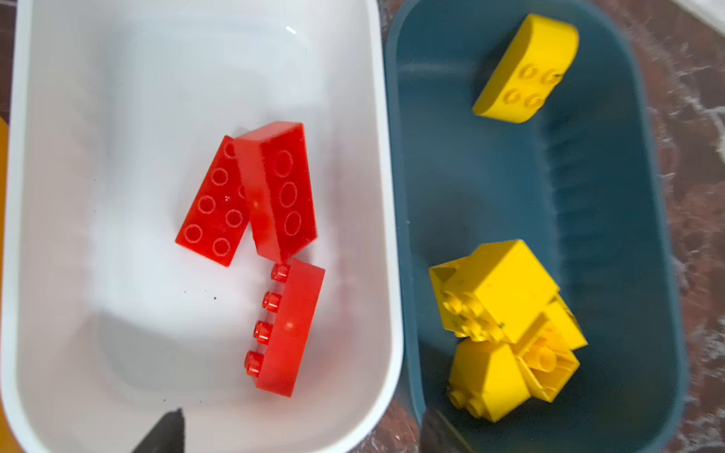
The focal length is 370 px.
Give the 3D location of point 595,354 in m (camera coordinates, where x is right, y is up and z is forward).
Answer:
(0.146, -0.077, 0.271)

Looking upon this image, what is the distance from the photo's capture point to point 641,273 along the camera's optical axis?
25.2cm

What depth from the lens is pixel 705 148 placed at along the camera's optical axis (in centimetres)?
37.3

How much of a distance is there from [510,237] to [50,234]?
27.7 cm

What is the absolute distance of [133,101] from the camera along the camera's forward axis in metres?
0.201

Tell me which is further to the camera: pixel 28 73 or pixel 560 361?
pixel 560 361

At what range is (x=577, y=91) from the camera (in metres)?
0.277

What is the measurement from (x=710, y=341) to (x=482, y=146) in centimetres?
23.7

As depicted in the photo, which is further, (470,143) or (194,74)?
(470,143)

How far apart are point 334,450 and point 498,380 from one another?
4.41 inches

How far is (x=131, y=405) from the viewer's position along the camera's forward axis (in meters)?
0.177

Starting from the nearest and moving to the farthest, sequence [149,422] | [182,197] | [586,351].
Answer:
[149,422] < [182,197] < [586,351]

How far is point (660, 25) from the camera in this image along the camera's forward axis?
14.75 inches

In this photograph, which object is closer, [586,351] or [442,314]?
[442,314]

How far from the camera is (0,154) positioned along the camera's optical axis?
0.443 feet

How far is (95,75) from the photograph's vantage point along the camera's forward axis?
0.186m

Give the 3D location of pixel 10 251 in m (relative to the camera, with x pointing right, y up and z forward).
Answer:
(-0.134, -0.009, 0.122)

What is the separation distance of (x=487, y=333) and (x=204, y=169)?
17.9cm

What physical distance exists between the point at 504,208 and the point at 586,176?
53mm

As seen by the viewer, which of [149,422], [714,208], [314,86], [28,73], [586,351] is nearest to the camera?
[28,73]

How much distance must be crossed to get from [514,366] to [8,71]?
0.332 meters

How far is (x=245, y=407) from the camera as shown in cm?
19.4

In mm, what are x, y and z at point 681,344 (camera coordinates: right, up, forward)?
(171, -60, 239)
